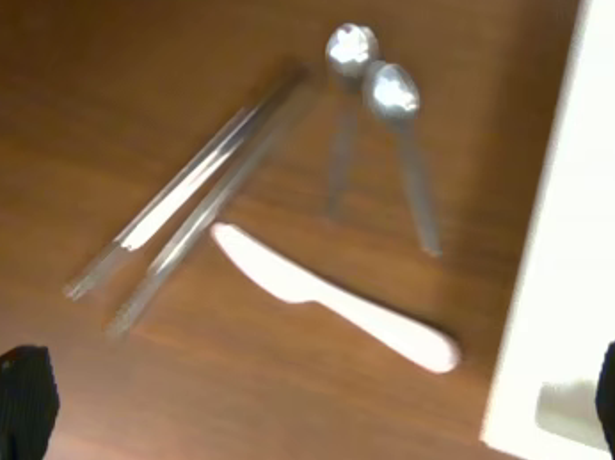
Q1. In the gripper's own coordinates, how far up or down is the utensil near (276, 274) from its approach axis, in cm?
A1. The gripper's vertical error to the utensil near (276, 274), expressed in its own frame, is 15.8 cm down.

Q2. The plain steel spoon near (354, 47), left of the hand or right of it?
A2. For the plain steel spoon near (354, 47), it's right.

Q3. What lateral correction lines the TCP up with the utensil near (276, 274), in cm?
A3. Roughly 3.6 cm left.

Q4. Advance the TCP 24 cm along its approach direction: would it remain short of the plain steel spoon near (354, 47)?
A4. yes

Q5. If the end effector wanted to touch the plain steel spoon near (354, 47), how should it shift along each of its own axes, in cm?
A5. It's 1.7 cm right, 3.1 cm down and 34.3 cm forward.

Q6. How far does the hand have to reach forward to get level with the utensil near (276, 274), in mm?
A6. Approx. 243 mm.

